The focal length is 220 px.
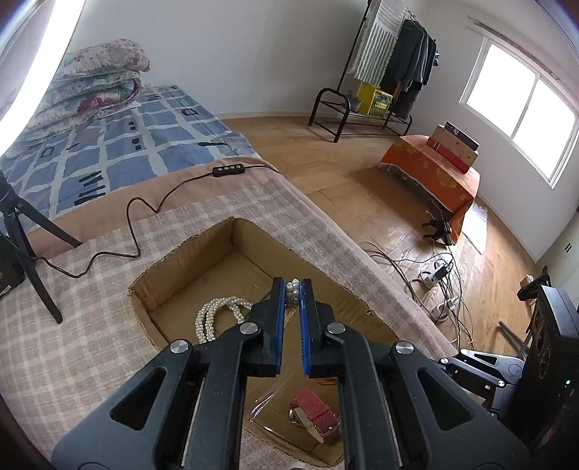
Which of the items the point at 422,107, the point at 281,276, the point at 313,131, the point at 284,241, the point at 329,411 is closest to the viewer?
the point at 329,411

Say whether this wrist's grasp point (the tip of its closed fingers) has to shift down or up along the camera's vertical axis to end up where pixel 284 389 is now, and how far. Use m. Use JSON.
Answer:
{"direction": "down", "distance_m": 0.139}

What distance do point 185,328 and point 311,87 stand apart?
208.7 cm

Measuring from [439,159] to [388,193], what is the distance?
522 millimetres

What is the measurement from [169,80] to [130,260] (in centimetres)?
133.6

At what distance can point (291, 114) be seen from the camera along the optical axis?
6.073ft

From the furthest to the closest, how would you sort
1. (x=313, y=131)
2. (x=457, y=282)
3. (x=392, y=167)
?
1. (x=313, y=131)
2. (x=392, y=167)
3. (x=457, y=282)

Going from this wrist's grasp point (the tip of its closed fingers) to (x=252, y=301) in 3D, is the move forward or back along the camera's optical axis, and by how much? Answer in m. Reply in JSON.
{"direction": "forward", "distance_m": 0.129}

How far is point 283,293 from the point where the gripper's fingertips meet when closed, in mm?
24

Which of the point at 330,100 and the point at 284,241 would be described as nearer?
the point at 284,241

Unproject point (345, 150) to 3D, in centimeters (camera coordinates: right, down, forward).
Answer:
(41.8, -58.2, 157.8)

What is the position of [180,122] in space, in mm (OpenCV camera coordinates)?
(-371, -354, 625)

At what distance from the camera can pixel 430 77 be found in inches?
75.41

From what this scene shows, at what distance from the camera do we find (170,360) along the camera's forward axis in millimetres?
57

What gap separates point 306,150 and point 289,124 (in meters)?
0.464

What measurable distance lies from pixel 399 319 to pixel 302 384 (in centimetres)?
17.6

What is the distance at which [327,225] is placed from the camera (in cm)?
38.4

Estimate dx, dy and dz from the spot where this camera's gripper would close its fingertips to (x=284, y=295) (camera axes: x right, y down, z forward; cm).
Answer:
(-0.3, -0.2, -2.5)

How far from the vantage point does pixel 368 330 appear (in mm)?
234

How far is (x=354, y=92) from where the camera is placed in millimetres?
1705

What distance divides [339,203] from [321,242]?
74.4 cm

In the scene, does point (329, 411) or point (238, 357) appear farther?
point (329, 411)

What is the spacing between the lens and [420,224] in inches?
44.78

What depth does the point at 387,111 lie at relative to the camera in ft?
6.191

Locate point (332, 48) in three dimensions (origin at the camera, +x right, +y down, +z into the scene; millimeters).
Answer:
(381, -1610, 1498)

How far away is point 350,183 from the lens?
123.2cm

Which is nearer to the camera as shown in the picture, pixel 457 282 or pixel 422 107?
pixel 457 282
